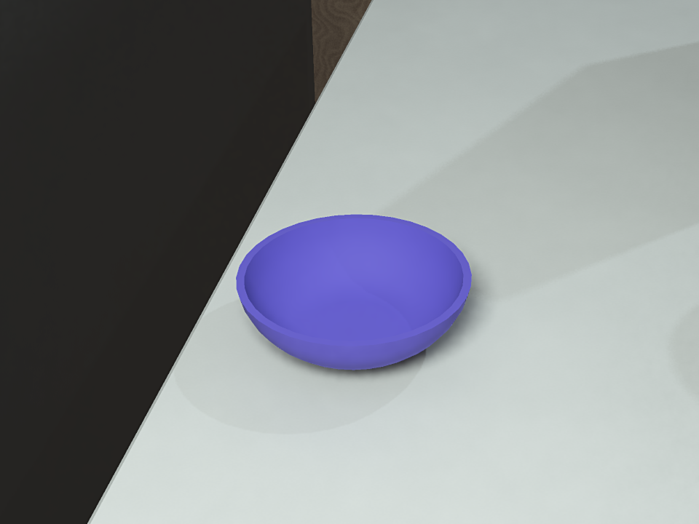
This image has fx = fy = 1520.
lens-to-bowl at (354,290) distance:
58.5 centimetres
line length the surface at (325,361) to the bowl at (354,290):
6.2 centimetres
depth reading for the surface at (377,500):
49.2 centimetres
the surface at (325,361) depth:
52.8 centimetres
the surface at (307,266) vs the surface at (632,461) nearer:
the surface at (632,461)
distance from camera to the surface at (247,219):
112.9 centimetres
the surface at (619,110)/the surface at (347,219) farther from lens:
the surface at (619,110)
